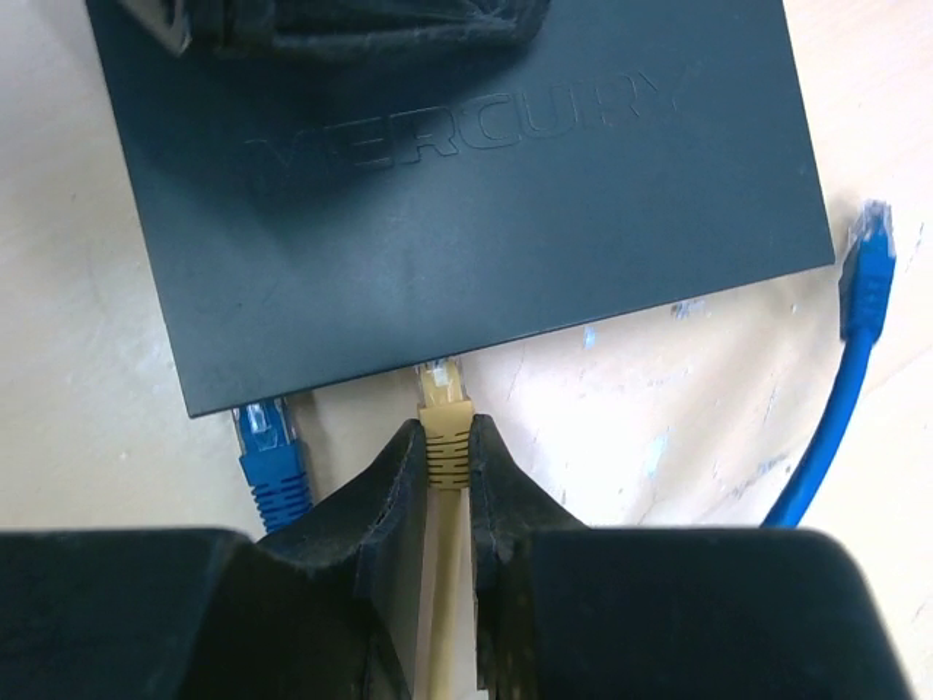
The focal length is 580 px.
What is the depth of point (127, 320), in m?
0.14
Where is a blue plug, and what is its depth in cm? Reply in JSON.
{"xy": [270, 445], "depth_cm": 13.8}
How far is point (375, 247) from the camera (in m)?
0.13
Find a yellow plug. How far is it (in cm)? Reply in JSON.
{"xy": [440, 398], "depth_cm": 14.2}
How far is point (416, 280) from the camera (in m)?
0.13
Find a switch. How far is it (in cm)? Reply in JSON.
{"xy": [467, 191], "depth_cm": 13.0}
